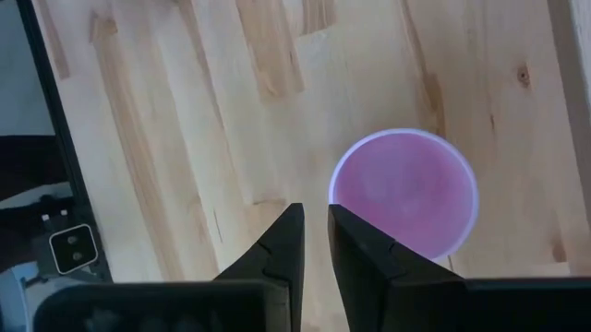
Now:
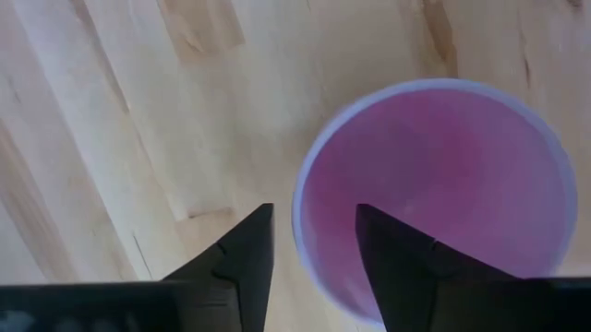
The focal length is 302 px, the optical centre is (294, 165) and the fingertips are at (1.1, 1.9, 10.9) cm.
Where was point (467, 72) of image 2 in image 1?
[451, 119]
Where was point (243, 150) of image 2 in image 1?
[296, 158]
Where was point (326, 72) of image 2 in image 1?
[355, 112]
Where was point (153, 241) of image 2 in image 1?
[227, 218]
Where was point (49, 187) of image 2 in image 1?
[164, 176]
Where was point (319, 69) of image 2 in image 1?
[351, 110]
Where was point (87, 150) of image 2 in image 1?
[192, 153]
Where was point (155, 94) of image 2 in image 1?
[243, 119]
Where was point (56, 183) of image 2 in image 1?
[169, 173]
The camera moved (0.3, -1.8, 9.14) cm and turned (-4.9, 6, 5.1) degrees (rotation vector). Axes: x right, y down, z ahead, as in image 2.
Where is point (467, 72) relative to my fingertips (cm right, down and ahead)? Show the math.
Same point in image 1: (451, 119)
Lens distortion: small
Without the rotation = (451, 119) rotated by (4.9, -6, -5.1) degrees = (410, 83)
Parallax in x = 410 - 467 = -57 px
Pixels from centre = 410 - 294 = 116 px
Depth = (focal length * move right - pixels from centre * move ahead) / parallax = (302 * 0.3 - 116 * 9.14) / (-57) = (90.6 - 1060.24) / (-57) = -969.64 / (-57) = 17.0 cm
Right of the camera ≈ 9.9 cm
Down from the camera ≈ -5.3 cm
From the fingertips = (right, down, depth) - fingertips = (9.9, -5.3, 17.0) - (1.1, 1.9, 10.9) = (8.8, -7.2, 6.1) cm
Would closing now pinch that exact spot? no
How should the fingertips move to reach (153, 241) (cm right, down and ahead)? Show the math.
Same point in image 1: (227, 218)
Lens distortion: small
Without the rotation = (227, 218) rotated by (4.9, -6, -5.1) degrees = (198, 200)
Parallax in x = 198 - 153 = 45 px
Pixels from centre = 198 - 294 = -96 px
Depth = (focal length * move right - pixels from centre * move ahead) / parallax = (302 * 0.3 - (-96) * 9.14) / 45 = (90.6 - (-877.44)) / 45 = 968.04 / 45 = 21.5 cm
Right of the camera = (x - centre x) * depth / focal length = (153 - 294) * 21.5 / 302 = -10.0 cm
Down from the camera = (y - centre y) * depth / focal length = (241 - 165) * 21.5 / 302 = 5.4 cm
From the fingertips = (right, down, depth) - fingertips = (-10.0, 5.4, 21.5) - (1.1, 1.9, 10.9) = (-11.1, 3.5, 10.6) cm
Would closing now pinch that exact spot? no
